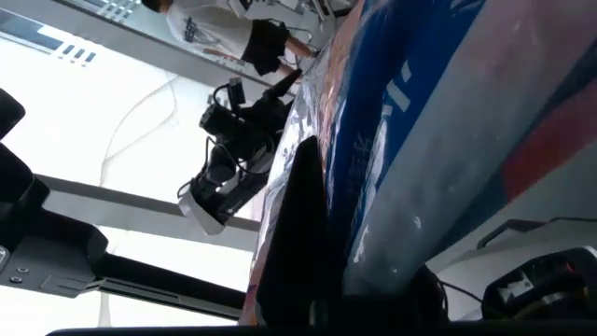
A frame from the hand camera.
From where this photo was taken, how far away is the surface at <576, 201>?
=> 924 millimetres
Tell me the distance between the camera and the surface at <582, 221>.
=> 872 millimetres
